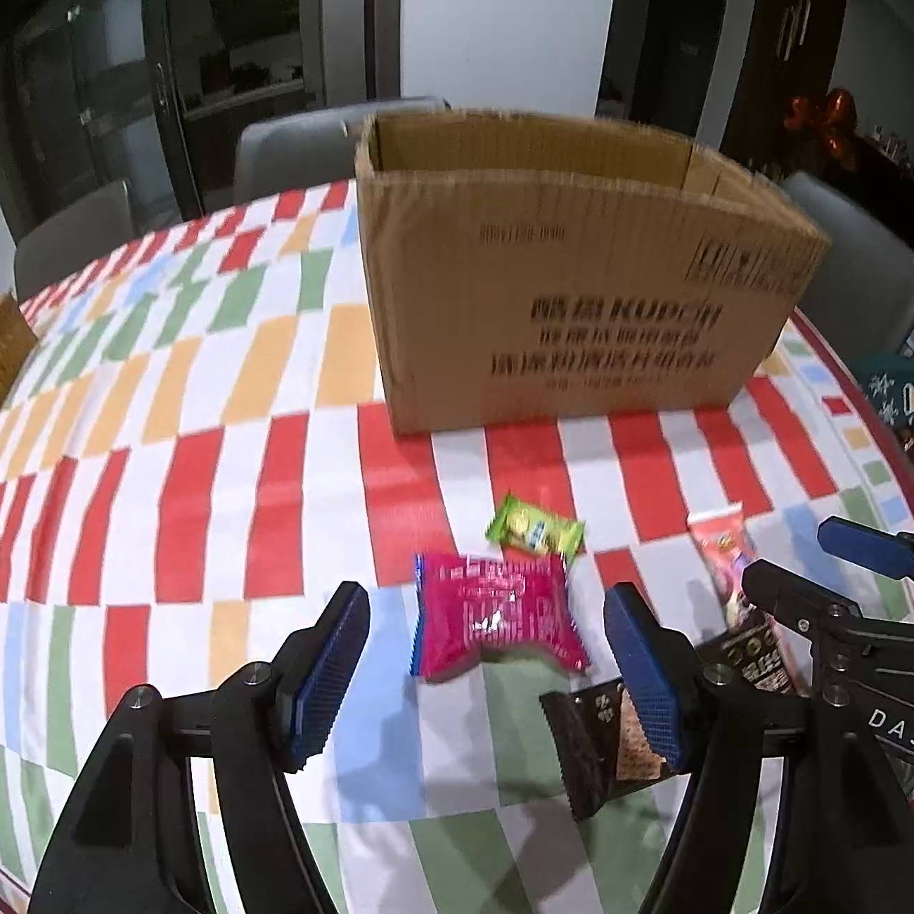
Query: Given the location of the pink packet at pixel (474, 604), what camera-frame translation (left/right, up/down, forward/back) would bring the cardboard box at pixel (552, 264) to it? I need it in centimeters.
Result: Left by 3 centimetres, down by 14 centimetres and forward by 1 centimetre.
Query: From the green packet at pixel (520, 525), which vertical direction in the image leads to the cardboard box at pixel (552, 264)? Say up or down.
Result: Up.
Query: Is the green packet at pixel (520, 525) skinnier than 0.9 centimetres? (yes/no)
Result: No.
